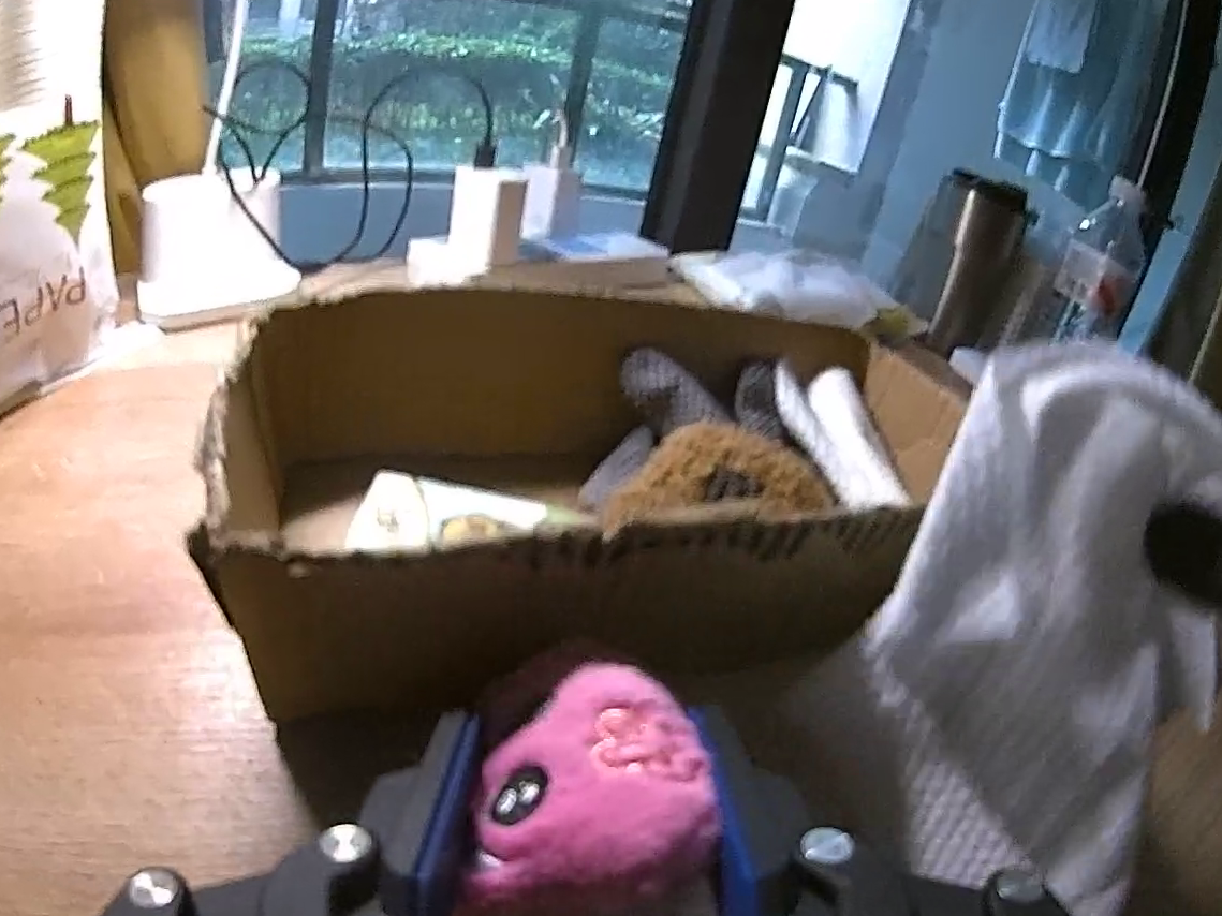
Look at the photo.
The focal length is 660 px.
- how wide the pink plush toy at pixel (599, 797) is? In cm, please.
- Roughly 3.6 cm.
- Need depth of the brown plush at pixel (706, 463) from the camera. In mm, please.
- That's 196 mm.
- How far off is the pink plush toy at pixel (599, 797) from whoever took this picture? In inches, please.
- About 3.6 in from the camera.
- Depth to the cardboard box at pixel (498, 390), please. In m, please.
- 0.239 m, roughly.
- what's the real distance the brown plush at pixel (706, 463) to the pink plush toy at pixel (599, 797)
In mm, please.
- That's roughly 127 mm.
